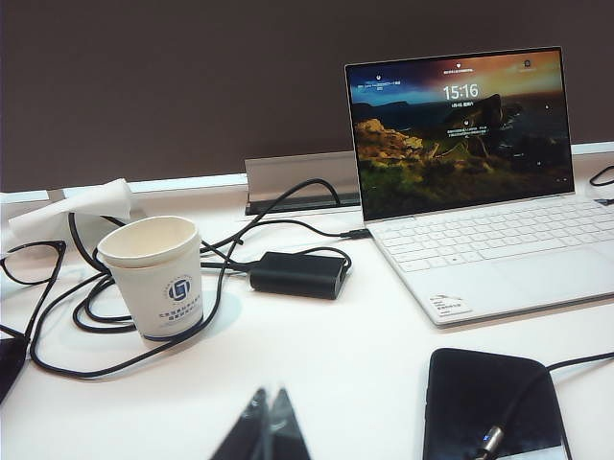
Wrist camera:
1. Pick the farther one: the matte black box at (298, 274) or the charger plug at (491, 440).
the matte black box
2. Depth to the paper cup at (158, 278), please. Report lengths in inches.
around 13.0 inches
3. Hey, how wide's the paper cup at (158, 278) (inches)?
around 2.6 inches
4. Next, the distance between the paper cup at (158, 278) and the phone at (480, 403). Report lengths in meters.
around 0.243 meters
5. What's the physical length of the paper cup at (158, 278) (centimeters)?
around 10.1 centimeters
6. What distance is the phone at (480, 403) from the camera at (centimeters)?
around 28.3 centimeters
